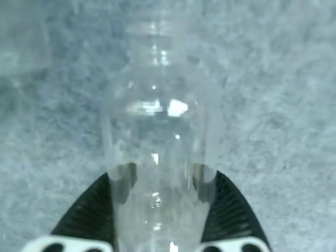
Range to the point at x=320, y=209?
139 millimeters
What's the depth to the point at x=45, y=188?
138 millimeters
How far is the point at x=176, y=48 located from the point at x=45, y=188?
109 millimeters
